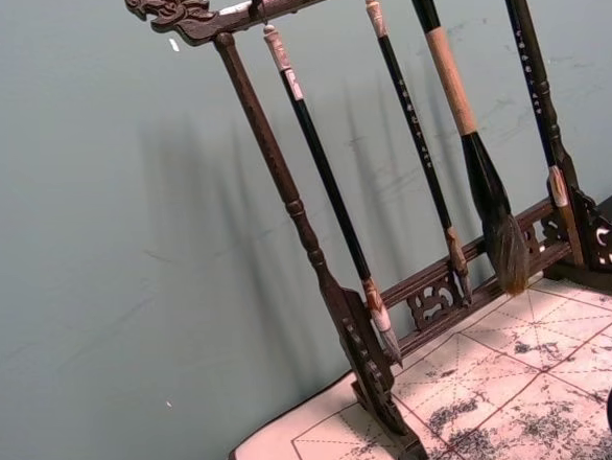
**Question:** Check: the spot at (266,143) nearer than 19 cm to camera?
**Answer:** No

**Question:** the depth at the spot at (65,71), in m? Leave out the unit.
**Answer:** 0.31

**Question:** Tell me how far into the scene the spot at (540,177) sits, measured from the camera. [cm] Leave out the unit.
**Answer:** 47

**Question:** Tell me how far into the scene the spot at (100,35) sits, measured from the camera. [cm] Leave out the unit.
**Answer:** 32

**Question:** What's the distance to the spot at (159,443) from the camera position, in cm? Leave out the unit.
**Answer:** 38

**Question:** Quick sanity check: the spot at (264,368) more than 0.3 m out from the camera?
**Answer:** Yes

